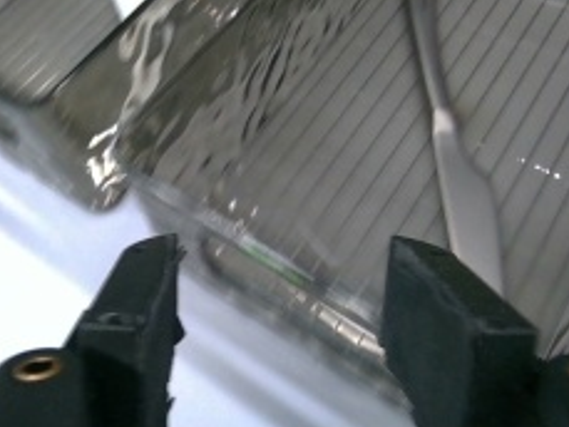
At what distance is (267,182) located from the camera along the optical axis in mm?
246

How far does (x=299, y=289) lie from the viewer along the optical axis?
162 millimetres

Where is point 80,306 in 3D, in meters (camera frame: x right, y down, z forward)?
(-0.086, 0.039, 0.217)

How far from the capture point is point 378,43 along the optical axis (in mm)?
284

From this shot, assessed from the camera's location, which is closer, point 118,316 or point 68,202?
point 118,316

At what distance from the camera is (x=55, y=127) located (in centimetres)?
18.5

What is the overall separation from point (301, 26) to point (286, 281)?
0.441 feet

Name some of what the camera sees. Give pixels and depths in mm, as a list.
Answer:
- table knife [450, 150]: 249 mm

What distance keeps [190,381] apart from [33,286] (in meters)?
0.082

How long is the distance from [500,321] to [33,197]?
0.224m

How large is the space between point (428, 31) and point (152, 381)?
257 millimetres

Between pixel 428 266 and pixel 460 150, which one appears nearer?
pixel 428 266

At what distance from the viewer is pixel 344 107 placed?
26.5 cm

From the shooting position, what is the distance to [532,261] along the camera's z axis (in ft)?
0.740

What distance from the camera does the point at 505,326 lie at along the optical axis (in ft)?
0.240

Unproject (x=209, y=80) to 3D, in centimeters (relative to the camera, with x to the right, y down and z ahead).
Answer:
(-2.8, -4.9, 20.0)

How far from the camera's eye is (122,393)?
0.069m

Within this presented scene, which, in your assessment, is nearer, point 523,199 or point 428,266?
point 428,266
